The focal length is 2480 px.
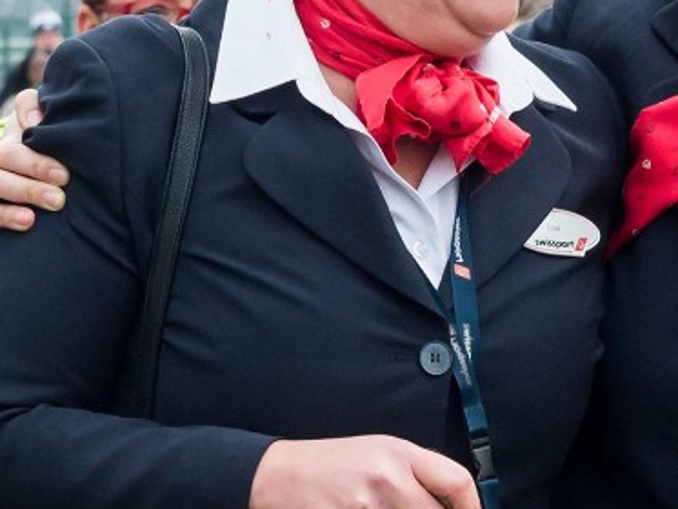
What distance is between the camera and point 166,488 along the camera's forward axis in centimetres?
240

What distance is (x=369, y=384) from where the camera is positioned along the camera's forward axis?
250cm

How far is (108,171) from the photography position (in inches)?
99.1

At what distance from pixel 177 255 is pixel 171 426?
18cm

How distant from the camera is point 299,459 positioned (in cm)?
236

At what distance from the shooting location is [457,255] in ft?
8.51

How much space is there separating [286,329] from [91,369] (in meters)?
0.20

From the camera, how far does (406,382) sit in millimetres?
2507

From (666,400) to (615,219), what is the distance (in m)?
0.22

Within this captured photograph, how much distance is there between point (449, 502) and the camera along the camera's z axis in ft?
7.53

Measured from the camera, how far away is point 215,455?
7.88 feet

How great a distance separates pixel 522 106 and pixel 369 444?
555 millimetres

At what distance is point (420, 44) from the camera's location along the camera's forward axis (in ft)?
8.74

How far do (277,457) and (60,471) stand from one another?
0.22 m

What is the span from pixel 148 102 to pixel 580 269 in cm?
51

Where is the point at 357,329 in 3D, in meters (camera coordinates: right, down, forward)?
(0.02, 0.08, 2.52)

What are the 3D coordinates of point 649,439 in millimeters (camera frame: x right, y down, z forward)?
(338, 201, 2727)

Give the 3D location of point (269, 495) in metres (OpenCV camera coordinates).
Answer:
(-0.07, 0.23, 2.37)
